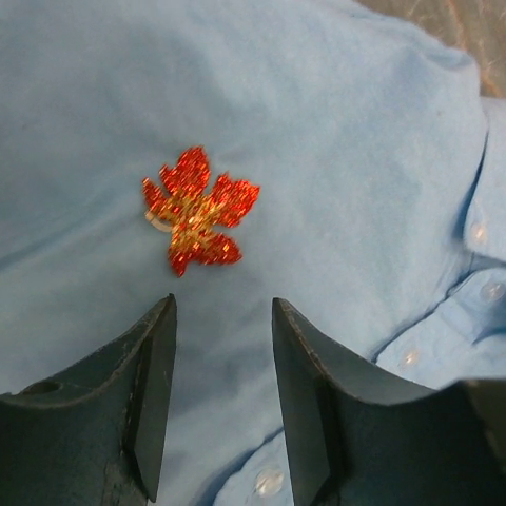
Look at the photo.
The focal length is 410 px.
1. Pushing the button at (269, 480) in a straight line until it touches the brooch: which way does the button at (269, 480) travel in the camera's view, left or right?
Left.
2. From the camera's angle, does the brooch head right if it's pushed away from the button at (269, 480)?
No.
3. Sharing only one half of the picture, left or right, which half would mostly show the shirt at (401, 221)?
Right.
4. If you index the photo as a matrix with rows counted from the top, does the button at (269, 480) sit in a later row than the brooch?
Yes.
